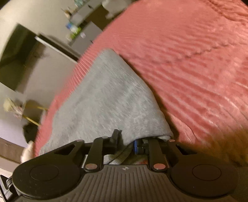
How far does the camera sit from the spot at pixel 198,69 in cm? 16.0 cm.
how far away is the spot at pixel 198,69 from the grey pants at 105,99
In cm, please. 16.6 cm.
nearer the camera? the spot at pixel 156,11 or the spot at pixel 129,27 The spot at pixel 156,11.
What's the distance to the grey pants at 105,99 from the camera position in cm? 18.4 cm.
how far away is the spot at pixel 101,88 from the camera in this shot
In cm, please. 20.2 cm.
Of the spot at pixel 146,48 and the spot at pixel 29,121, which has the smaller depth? The spot at pixel 146,48.
